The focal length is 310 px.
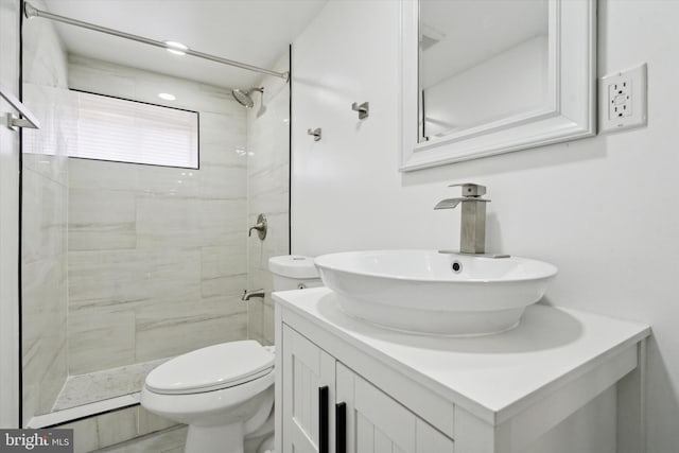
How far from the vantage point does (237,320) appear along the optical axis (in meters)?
2.62

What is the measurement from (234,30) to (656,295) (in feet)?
7.12

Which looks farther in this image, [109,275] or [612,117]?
[109,275]

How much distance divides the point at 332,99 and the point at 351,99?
0.18 metres

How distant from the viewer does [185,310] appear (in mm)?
2418

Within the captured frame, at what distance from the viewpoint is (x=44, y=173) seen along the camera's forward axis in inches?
62.3

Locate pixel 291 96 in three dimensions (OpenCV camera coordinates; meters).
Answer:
(-0.31, -0.83, 2.00)

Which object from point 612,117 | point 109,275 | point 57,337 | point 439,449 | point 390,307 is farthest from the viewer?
point 109,275

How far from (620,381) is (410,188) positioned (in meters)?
0.73

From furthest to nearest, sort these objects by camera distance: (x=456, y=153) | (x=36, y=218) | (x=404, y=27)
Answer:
(x=36, y=218) → (x=404, y=27) → (x=456, y=153)

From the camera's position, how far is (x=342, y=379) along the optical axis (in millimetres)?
597

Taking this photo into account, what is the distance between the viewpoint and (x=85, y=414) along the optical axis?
1.61 m

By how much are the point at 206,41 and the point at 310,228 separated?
1.37 m

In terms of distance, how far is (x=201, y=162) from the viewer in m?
2.51

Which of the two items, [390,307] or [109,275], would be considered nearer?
[390,307]

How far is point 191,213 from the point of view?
2.47 m

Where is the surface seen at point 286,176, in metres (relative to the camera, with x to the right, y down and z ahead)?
(-0.34, -0.32, 2.03)

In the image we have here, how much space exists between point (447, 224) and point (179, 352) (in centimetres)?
231

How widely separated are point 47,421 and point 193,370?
82cm

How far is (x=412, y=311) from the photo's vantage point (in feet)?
1.77

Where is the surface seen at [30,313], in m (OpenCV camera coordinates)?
(-1.37, 0.39, 1.39)

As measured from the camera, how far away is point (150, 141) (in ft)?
7.68

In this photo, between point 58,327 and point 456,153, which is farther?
point 58,327
